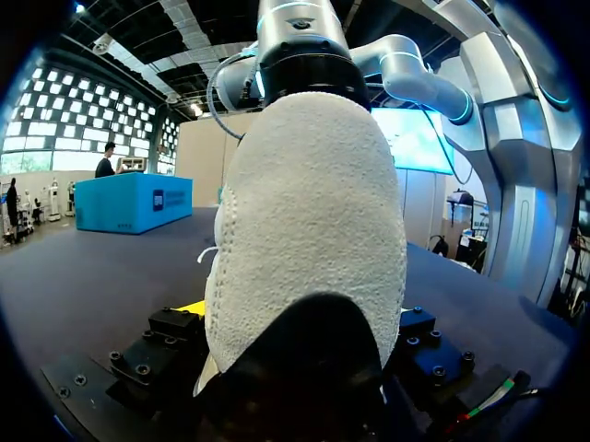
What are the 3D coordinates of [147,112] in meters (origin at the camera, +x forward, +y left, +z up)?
(4.284, 4.891, 3.766)

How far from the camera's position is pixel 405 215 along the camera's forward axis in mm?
2276

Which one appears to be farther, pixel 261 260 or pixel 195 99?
pixel 195 99

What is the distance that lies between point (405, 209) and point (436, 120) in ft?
4.21

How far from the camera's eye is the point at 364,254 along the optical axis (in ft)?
0.16

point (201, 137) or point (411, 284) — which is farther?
point (201, 137)

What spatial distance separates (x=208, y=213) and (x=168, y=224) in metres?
0.26

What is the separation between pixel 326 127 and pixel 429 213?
2.91 m

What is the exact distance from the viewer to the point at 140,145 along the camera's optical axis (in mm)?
4421

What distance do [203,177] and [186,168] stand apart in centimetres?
29.9

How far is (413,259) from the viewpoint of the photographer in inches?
11.74

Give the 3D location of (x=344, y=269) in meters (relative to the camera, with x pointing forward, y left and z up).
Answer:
(0.047, -0.013, -0.011)

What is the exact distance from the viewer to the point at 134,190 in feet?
1.05

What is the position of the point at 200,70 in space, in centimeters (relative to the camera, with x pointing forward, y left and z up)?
(366.8, 259.7, 433.1)

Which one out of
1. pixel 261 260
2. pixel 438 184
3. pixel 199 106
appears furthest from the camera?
pixel 199 106

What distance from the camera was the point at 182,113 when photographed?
207.38 inches

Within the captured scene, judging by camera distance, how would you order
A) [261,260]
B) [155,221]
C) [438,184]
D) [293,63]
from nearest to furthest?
1. [261,260]
2. [293,63]
3. [155,221]
4. [438,184]

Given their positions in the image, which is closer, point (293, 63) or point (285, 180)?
point (285, 180)

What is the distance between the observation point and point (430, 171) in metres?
1.49

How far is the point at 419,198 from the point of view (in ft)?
7.29

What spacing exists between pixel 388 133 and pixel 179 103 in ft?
22.28

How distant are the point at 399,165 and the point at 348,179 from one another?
1.98 metres

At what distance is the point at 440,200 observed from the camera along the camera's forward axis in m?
2.27
